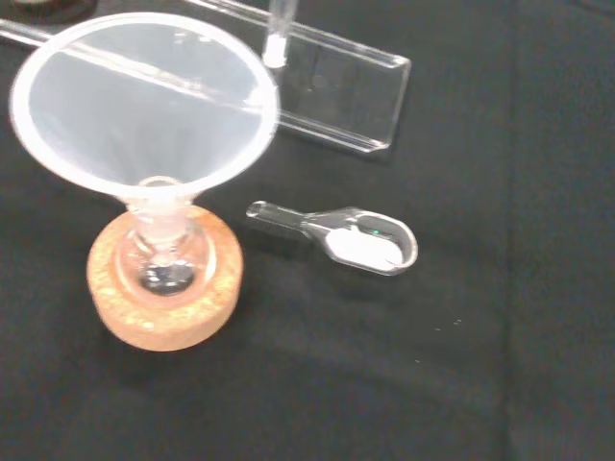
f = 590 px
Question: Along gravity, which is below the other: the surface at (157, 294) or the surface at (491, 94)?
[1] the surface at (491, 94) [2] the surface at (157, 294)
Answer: 1

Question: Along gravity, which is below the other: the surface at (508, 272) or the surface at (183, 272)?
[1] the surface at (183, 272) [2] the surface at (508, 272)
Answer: 2

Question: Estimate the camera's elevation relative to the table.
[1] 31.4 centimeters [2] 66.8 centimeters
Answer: 1

